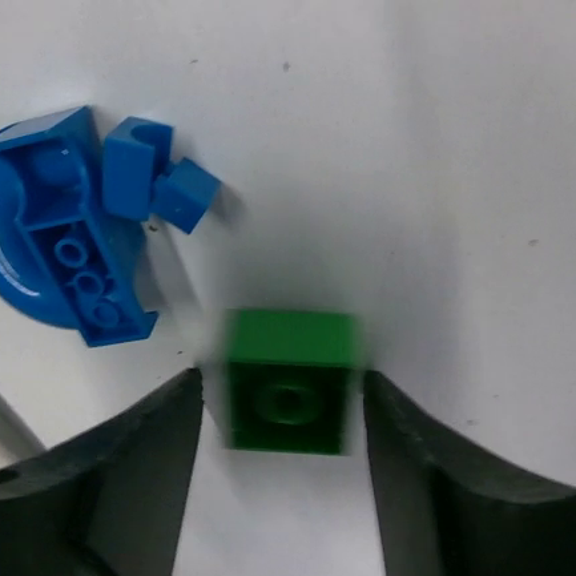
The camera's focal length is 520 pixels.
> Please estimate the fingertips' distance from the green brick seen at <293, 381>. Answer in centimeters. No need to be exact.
2 centimeters
